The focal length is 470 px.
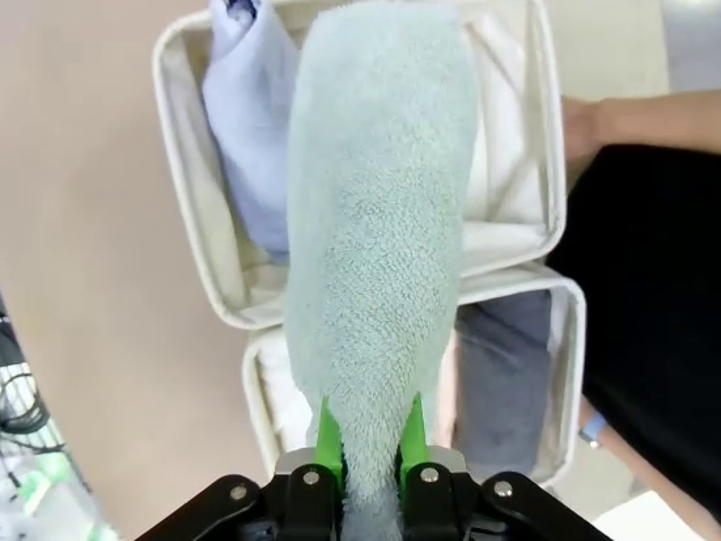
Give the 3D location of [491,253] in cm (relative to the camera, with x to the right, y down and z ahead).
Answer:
(10.3, -1.4, 36.3)

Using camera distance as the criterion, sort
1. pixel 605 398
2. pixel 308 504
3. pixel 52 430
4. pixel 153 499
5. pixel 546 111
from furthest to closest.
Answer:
1. pixel 52 430
2. pixel 153 499
3. pixel 605 398
4. pixel 546 111
5. pixel 308 504

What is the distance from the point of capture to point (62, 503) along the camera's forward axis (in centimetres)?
60.6

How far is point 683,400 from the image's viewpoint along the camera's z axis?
34.8 centimetres

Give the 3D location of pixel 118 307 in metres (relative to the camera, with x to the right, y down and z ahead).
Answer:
(-0.247, 0.036, 0.441)

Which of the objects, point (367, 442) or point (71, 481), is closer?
point (367, 442)

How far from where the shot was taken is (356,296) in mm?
135

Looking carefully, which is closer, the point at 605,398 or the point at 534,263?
the point at 534,263

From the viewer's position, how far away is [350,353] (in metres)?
0.130

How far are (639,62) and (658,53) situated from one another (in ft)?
0.374

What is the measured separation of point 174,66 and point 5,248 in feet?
0.992

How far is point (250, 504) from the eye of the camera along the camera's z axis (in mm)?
94

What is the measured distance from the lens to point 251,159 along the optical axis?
32.0 centimetres

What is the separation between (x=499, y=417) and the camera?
379mm

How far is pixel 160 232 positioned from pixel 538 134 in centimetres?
35.3

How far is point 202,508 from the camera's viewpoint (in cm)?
9.1

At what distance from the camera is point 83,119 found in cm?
38.2

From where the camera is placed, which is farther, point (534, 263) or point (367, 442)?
point (534, 263)

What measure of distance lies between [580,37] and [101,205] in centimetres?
146.1

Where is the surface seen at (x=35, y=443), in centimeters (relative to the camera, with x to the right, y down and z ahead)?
(-54.2, 28.1, 62.1)

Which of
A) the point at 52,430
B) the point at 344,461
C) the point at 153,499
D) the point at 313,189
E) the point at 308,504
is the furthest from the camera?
the point at 52,430

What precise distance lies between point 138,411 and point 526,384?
16.05 inches

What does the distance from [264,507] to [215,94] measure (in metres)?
0.245
